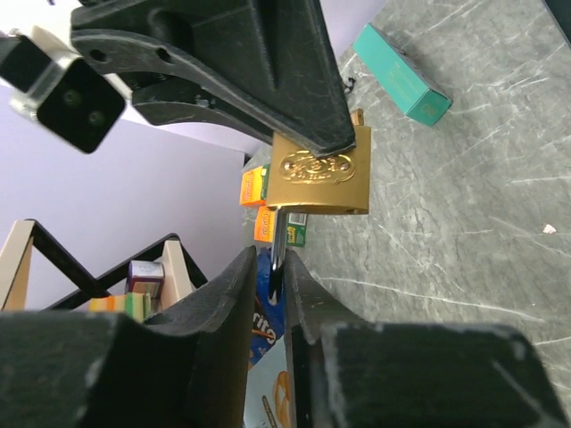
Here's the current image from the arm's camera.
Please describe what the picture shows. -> A black robotic gripper is close to a gold-coloured metal object with a silver rod, above a grey marbled floor with small boxes and a shelf beside a pale wall.
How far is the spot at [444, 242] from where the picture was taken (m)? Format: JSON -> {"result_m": 0.398}
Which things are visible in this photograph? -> A black gripper, a gold-coloured metal object with a silver rod, a teal box, orange and green boxes, a shelf and a grey floor are visible.
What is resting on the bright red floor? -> The floor is grey, not red.
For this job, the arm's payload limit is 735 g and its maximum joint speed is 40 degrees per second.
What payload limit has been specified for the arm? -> The specified payload limit is 735 g.
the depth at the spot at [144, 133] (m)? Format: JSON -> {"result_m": 0.829}
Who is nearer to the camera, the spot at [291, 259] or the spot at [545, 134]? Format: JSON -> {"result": "spot at [291, 259]"}
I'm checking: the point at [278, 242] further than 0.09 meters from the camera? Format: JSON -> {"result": true}
